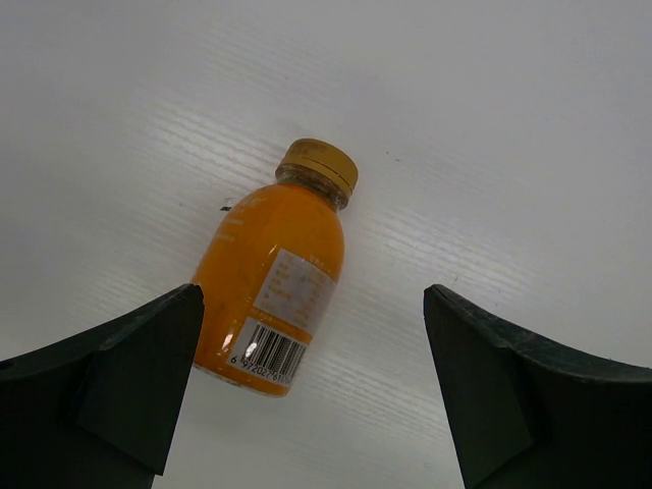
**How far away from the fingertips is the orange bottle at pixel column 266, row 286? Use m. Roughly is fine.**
The gap between the jaw tips and the orange bottle at pixel column 266, row 286 is about 0.02 m.

